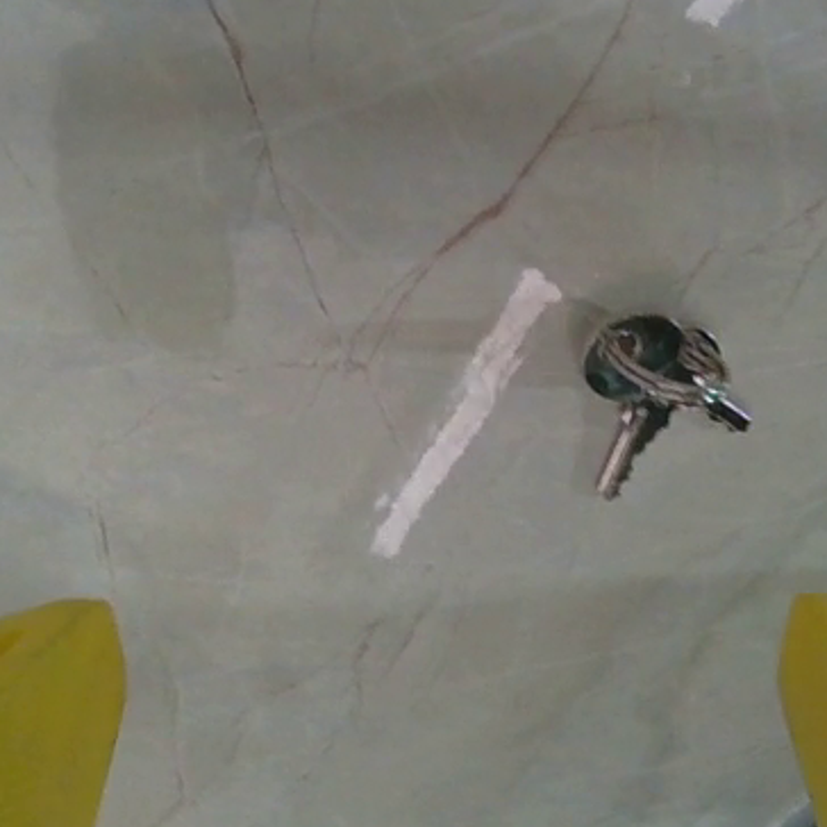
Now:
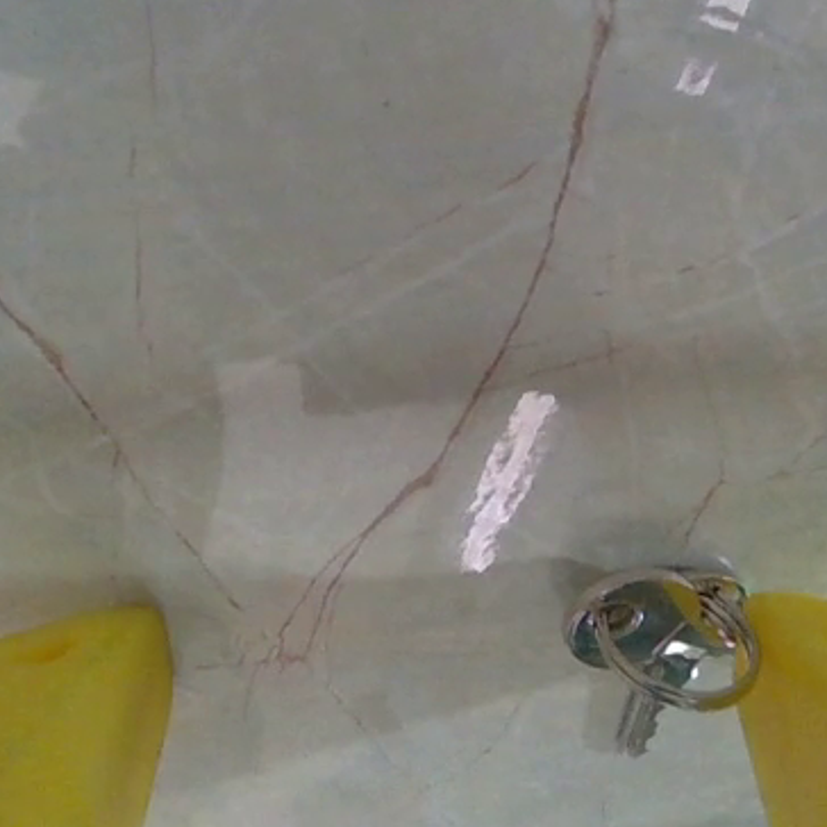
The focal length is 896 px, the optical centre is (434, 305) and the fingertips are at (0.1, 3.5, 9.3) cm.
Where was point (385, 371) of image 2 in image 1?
[484, 108]
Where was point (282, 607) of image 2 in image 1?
[359, 314]
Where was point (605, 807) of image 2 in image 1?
[573, 554]
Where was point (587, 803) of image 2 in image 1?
[560, 547]
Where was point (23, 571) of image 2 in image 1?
[160, 248]
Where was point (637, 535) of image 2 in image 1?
[644, 288]
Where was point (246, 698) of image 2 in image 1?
[311, 400]
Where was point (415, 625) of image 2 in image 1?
[459, 348]
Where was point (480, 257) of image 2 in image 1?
[572, 21]
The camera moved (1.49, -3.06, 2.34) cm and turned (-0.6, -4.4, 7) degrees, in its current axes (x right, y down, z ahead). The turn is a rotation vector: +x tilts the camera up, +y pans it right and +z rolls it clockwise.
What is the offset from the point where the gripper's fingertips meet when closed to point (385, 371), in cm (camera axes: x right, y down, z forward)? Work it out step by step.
Same point in image 1: (484, 108)
Lens distortion: small
Corrected for the turn = (484, 108) rotated by (0.6, 4.4, -7) degrees = (528, 88)
Parallax in y = 88 - 371 = -283 px
Pixels from centre = 88 - 305 = -217 px
Depth = (focal length * move down - pixels from centre * move ahead) / parallax = (896 * (-3.06) - (-217) * 2.34) / (-283) = (-2741.76 - (-507.78)) / (-283) = -2233.98 / (-283) = 7.9 cm
Right of the camera = (x - centre x) * depth / focal length = (385 - 434) * 7.9 / 896 = -0.4 cm
Down from the camera = (y - centre y) * depth / focal length = (371 - 305) * 7.9 / 896 = 0.6 cm
Offset = (right, down, depth) - fingertips = (-0.4, 0.6, 7.9) - (0.1, 3.5, 9.3) = (-0.5, -2.9, -1.4) cm
Would the fingertips close on that exact spot? no
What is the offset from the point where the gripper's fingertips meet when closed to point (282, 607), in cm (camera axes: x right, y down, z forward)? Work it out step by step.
Same point in image 1: (359, 314)
Lens distortion: small
Corrected for the turn = (359, 314) rotated by (0.6, 4.4, -7) degrees = (429, 309)
Parallax in y = 309 - 607 = -298 px
Pixels from centre = 309 - 305 = 4 px
Depth = (focal length * move down - pixels from centre * move ahead) / parallax = (896 * (-3.06) - 4 * 2.34) / (-298) = (-2741.76 - 9.36) / (-298) = -2751.12 / (-298) = 9.2 cm
Right of the camera = (x - centre x) * depth / focal length = (282 - 434) * 9.2 / 896 = -1.6 cm
Down from the camera = (y - centre y) * depth / focal length = (607 - 305) * 9.2 / 896 = 3.1 cm
Offset = (right, down, depth) - fingertips = (-1.6, 3.1, 9.2) - (0.1, 3.5, 9.3) = (-1.7, -0.4, -0.1) cm
Would the fingertips close on that exact spot? yes
